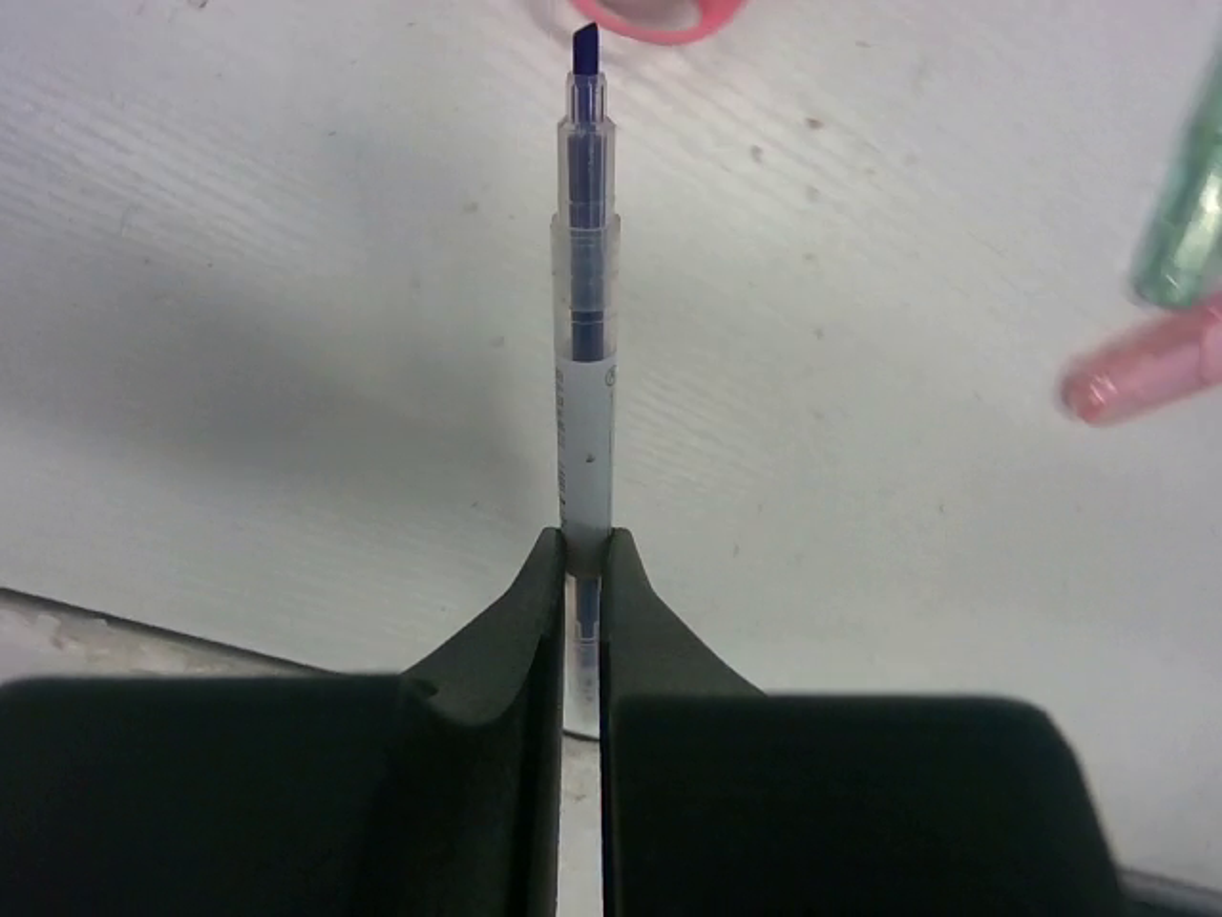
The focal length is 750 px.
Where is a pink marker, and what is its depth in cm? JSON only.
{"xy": [1169, 358], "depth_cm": 21.7}
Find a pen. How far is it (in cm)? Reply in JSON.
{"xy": [583, 224], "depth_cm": 10.7}
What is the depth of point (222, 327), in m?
0.17
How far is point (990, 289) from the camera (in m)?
0.21
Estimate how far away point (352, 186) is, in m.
0.17
